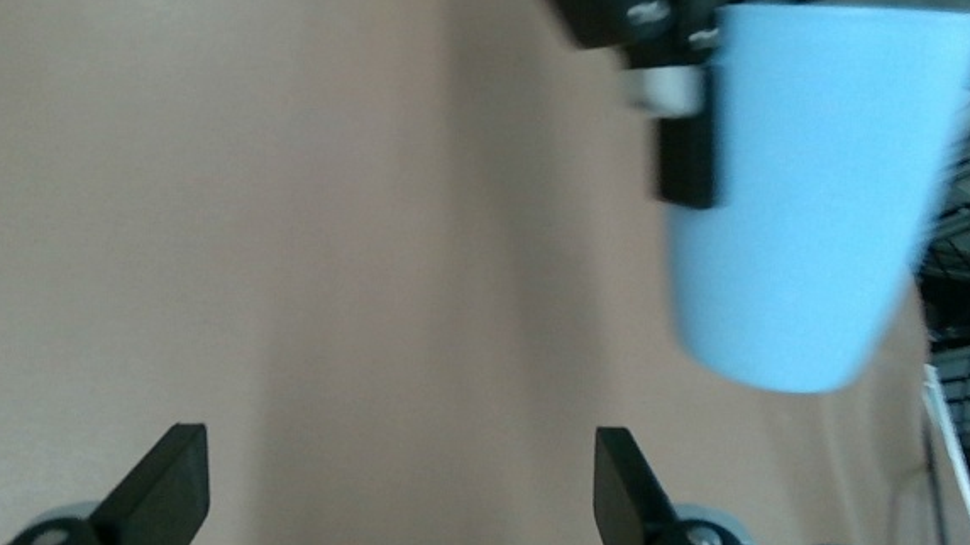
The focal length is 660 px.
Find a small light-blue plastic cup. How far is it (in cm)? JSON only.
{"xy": [843, 99], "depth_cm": 15.9}
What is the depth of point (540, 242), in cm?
59.3
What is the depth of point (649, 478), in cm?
12.5
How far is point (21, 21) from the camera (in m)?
0.510
